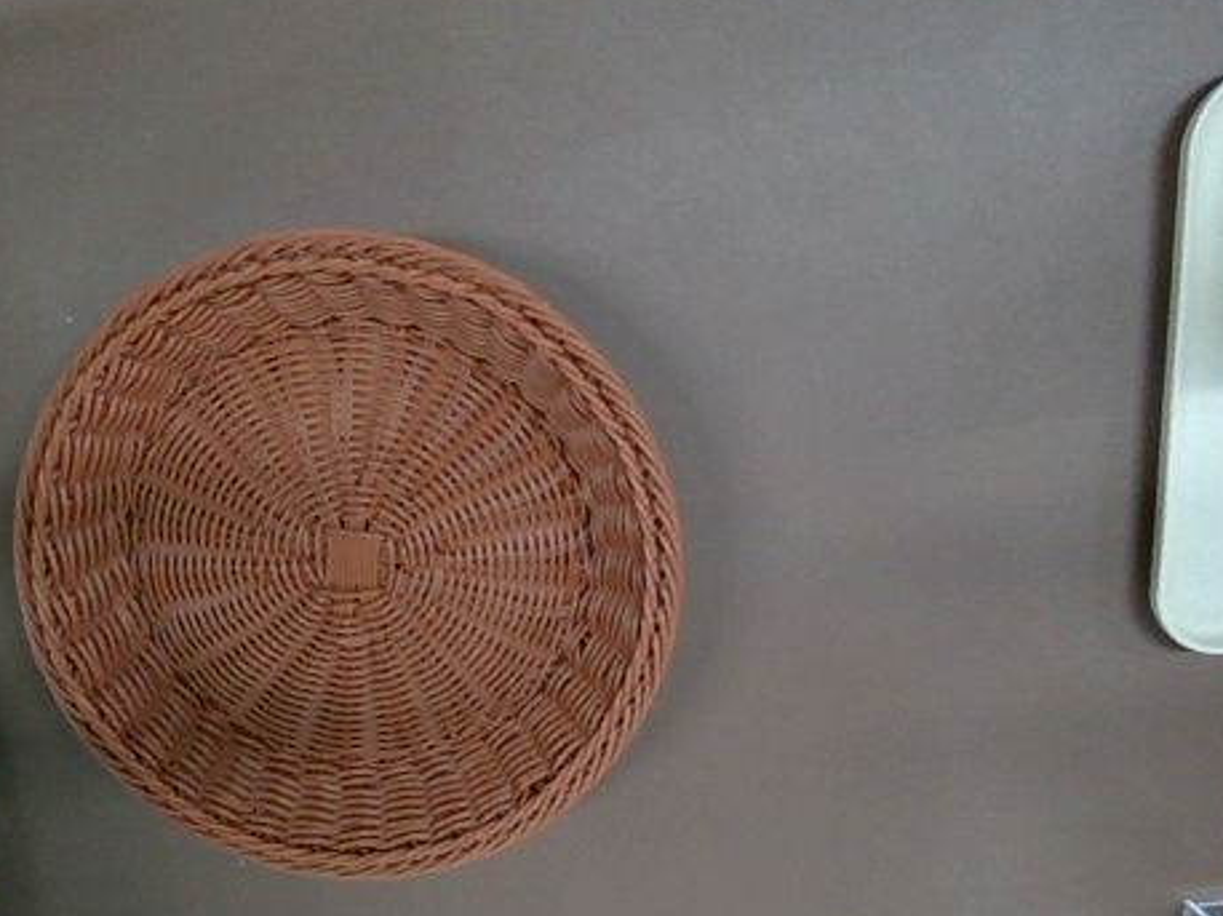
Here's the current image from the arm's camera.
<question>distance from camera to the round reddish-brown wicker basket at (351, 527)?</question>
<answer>49.6 centimeters</answer>
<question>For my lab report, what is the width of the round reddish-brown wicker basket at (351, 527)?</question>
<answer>29.5 centimeters</answer>
